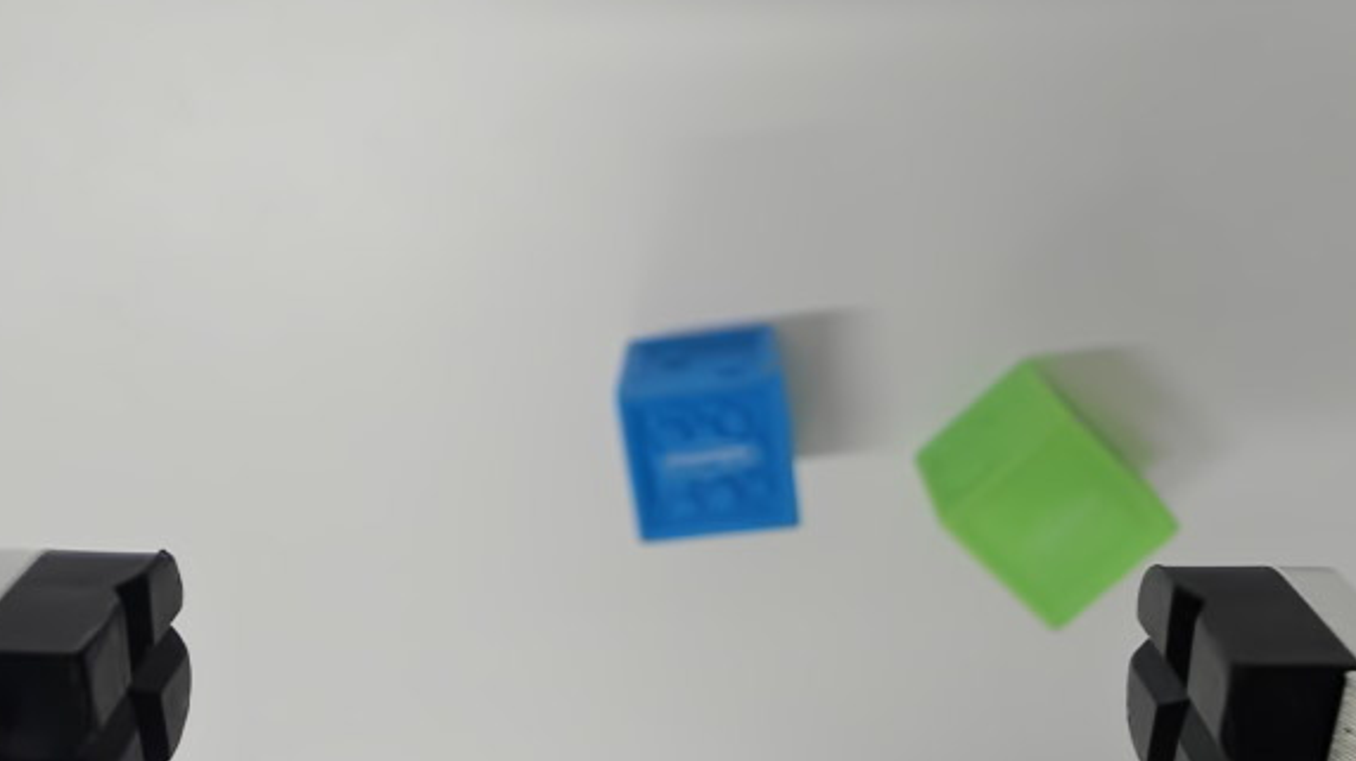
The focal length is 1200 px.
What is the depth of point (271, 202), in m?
0.420
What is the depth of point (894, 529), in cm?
44.2
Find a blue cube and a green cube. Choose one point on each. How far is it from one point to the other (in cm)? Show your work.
Blue cube: pixel (705, 413), depth: about 37.9 cm
Green cube: pixel (1032, 494), depth: about 38.3 cm
Gap in the image plane: about 10.7 cm
Depth gap = 38.3 - 37.9 = 0.4 cm
Straight-line distance = sqrt(gap in the image plane^2 + depth gap^2) = sqrt(10.7^2 + 0.4^2) = 10.7 cm
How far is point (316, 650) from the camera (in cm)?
46.1
